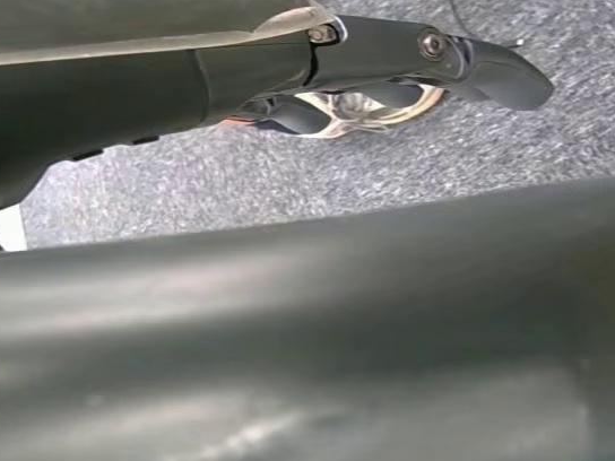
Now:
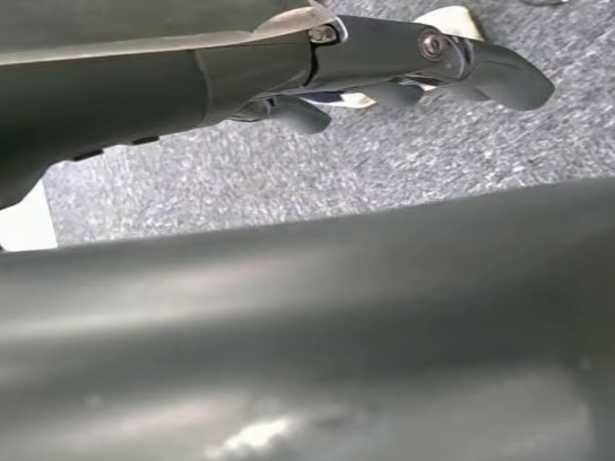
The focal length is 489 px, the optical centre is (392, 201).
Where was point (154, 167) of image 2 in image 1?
[130, 190]
